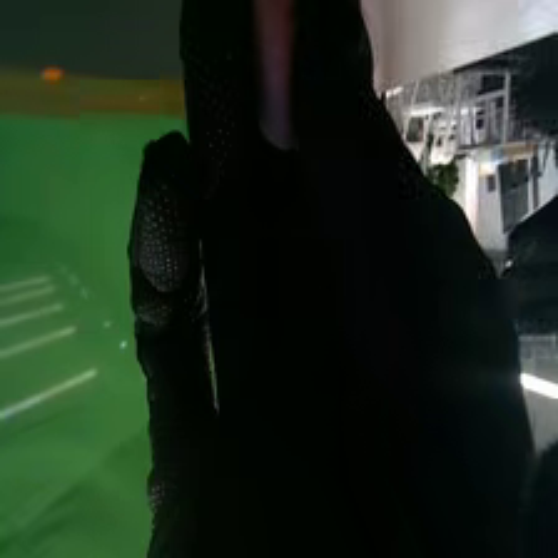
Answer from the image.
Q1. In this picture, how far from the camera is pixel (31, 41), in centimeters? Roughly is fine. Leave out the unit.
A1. 18

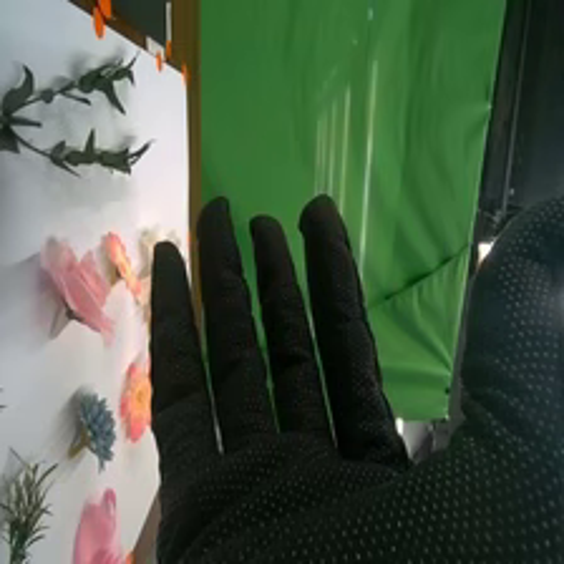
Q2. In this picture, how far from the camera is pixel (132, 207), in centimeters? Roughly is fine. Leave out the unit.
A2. 29

